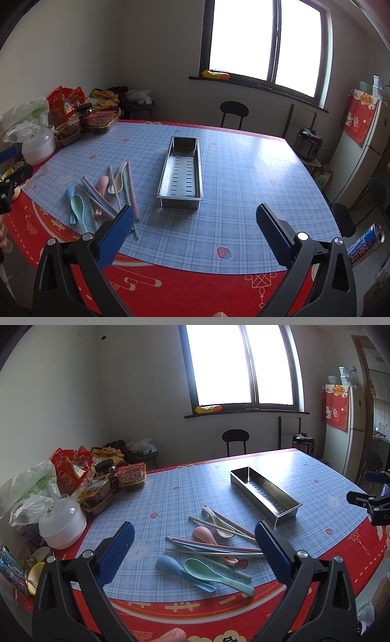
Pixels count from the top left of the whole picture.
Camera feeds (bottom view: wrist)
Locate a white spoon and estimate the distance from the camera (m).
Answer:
(218,524), 0.360 m

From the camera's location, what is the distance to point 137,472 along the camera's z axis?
582 millimetres

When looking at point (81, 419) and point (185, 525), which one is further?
point (81, 419)

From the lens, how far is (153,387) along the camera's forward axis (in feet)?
3.778

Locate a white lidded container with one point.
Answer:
(62, 522)

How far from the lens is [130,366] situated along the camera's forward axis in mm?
1008

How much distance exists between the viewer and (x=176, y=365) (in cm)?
108.4

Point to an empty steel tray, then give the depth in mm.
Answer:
(265, 493), 453 mm

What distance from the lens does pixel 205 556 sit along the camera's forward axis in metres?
0.290

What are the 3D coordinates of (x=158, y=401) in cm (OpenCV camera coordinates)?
(-33.5, -73.0, 122.0)

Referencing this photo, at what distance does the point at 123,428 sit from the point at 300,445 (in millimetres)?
1759

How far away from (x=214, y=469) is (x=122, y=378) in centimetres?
126.4

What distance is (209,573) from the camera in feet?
0.805

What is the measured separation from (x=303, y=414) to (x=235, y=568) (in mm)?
1973

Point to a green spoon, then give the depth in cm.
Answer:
(212,573), 24.5 cm

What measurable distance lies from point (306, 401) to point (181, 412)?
156.1cm

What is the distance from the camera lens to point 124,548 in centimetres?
8.9

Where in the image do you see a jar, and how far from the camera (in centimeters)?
(106, 467), 54.7 centimeters

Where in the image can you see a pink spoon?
(207, 536)

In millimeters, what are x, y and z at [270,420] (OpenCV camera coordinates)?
(818, -668, 1397)

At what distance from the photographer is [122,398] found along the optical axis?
1.141 metres

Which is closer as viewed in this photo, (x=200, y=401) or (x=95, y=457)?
(x=95, y=457)

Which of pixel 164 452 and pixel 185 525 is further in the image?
pixel 164 452
